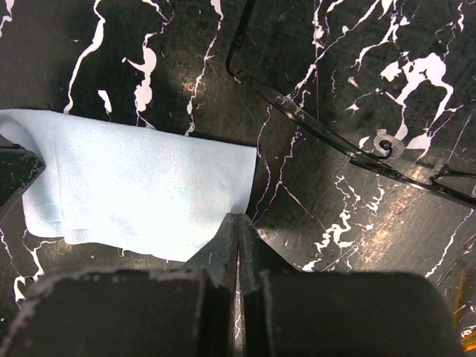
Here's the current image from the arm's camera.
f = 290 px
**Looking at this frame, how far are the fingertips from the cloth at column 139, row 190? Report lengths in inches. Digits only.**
2.1

